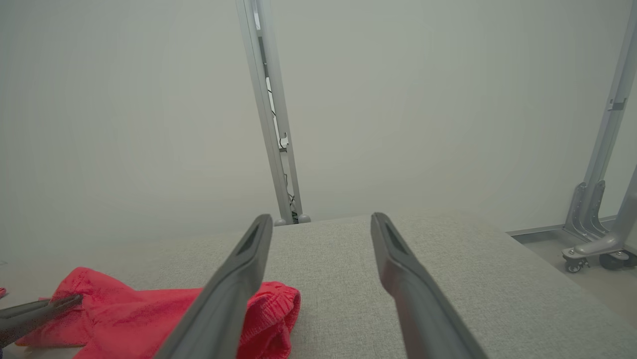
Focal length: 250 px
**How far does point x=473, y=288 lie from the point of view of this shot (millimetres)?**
about 275 mm

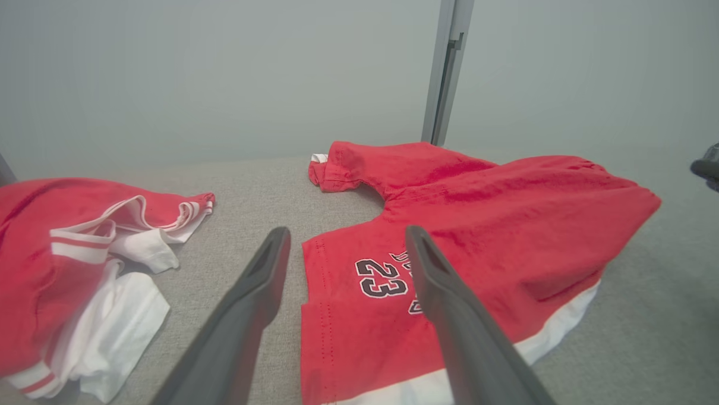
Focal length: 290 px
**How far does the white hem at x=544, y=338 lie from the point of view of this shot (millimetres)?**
about 183 mm

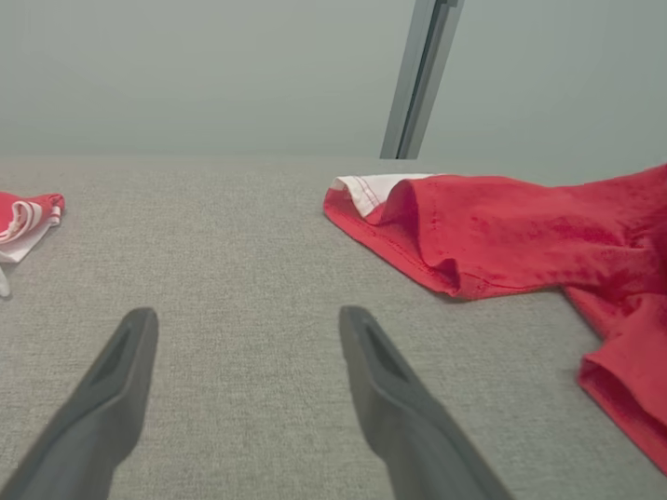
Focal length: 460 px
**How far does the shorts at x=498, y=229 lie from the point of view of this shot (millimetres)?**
about 299 mm

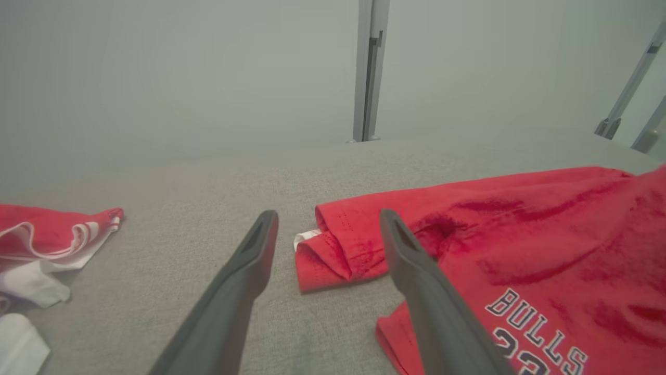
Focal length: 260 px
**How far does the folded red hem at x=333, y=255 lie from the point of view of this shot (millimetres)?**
about 178 mm

